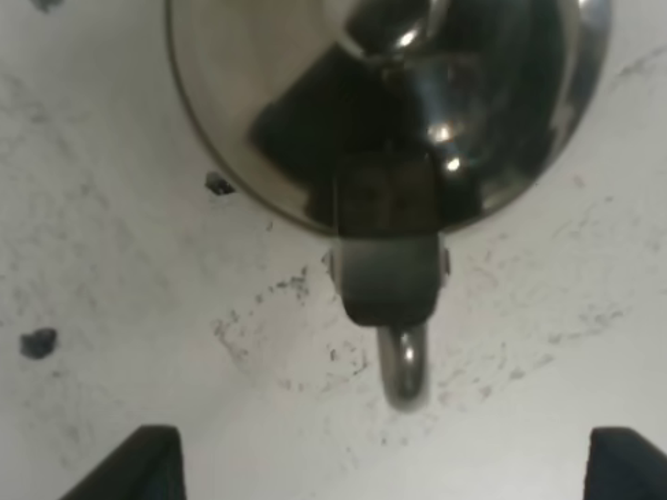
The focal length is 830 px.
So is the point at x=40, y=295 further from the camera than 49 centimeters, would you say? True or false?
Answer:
false
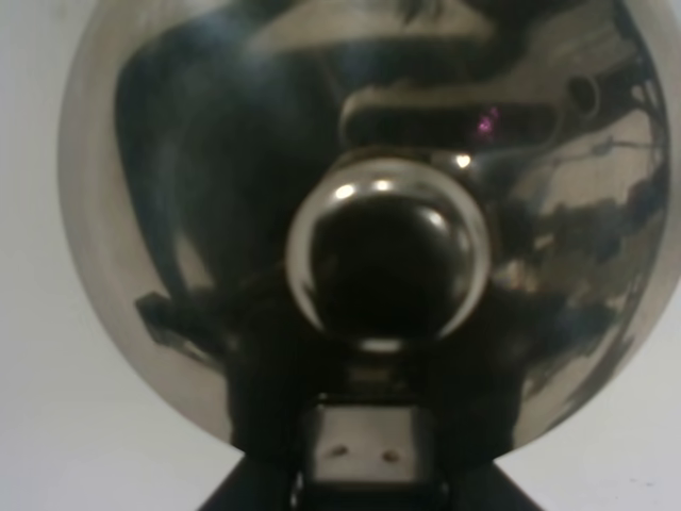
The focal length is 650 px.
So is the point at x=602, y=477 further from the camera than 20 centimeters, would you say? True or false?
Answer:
true
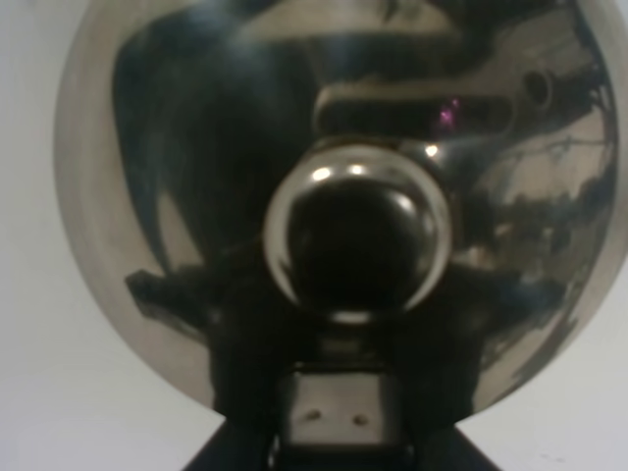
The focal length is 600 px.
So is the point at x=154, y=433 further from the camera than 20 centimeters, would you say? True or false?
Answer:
true
